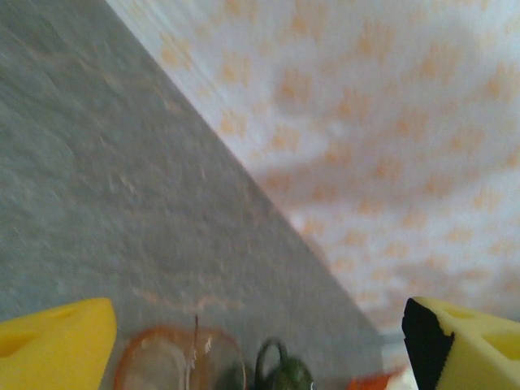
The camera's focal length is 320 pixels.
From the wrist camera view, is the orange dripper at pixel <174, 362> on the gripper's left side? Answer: Yes
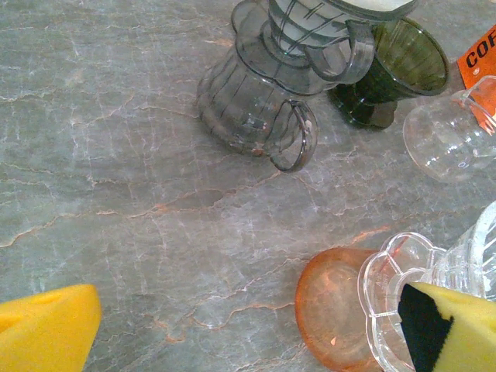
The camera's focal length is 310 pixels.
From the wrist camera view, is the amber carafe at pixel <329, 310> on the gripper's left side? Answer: No
